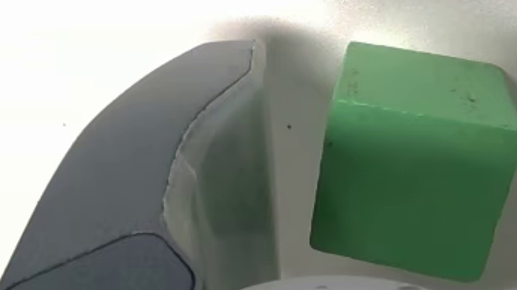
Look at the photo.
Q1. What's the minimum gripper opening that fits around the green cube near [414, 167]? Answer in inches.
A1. 1.5

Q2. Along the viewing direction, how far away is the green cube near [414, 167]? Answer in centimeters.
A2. 12.4

